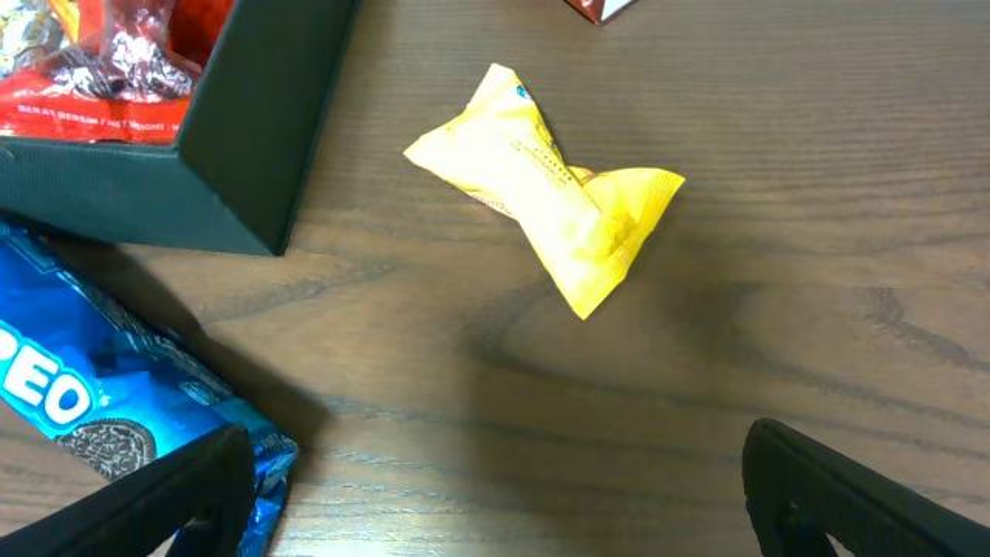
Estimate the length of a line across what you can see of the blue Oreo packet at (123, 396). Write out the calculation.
Physical size ≈ 4.8 cm
Edge pixels: (80, 455), (167, 339)
Size in the image = √((167 − 80)² + (455 − 339)²) = 145 px
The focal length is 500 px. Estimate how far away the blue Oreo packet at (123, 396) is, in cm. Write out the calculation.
Distance from the camera = focal length × physical size / size in the image = 500 × 4.8 / 145 = 16.6 cm
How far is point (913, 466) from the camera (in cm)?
18.6
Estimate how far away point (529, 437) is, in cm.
19.4
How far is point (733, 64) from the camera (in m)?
0.264
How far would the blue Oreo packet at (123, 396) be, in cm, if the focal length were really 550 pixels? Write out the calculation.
Distance from the camera = focal length × physical size / size in the image = 550 × 4.8 / 145 = 18.2 cm
